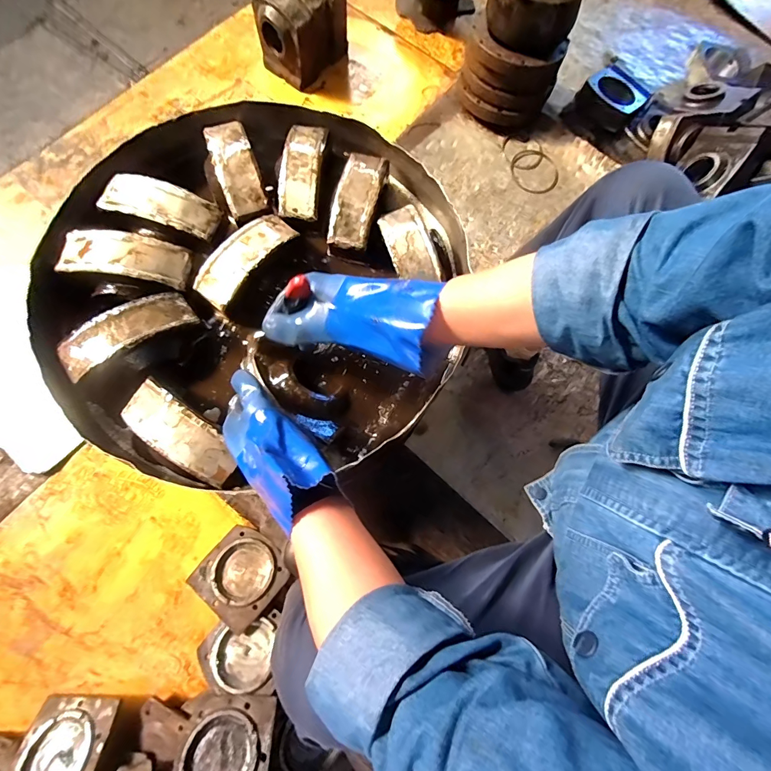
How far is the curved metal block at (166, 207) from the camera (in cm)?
54.0
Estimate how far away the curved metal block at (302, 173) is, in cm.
57.1
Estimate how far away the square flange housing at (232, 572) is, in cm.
76.3
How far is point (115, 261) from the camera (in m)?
0.496
